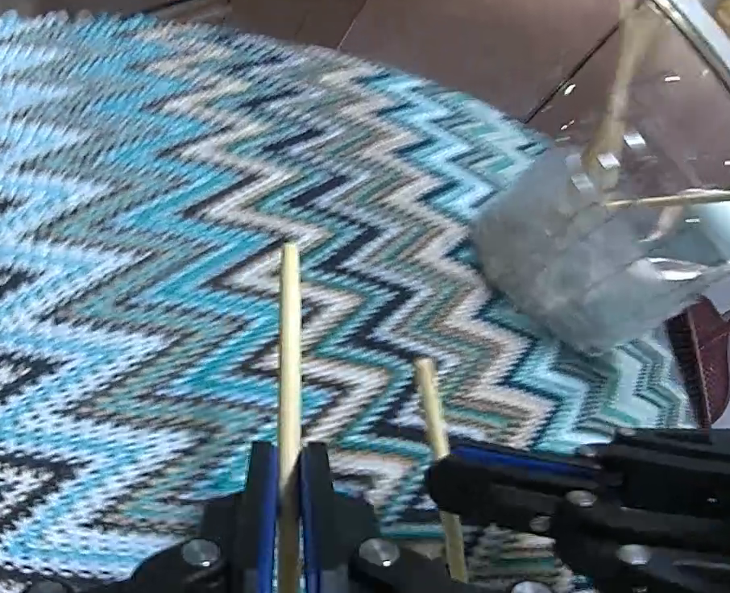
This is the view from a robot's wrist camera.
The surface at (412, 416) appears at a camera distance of 22.3 centimetres.
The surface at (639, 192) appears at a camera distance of 24.6 centimetres.
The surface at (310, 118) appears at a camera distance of 29.8 centimetres.
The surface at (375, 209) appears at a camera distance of 28.4 centimetres.
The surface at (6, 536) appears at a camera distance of 11.1 centimetres.
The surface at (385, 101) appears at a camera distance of 35.6 centimetres.
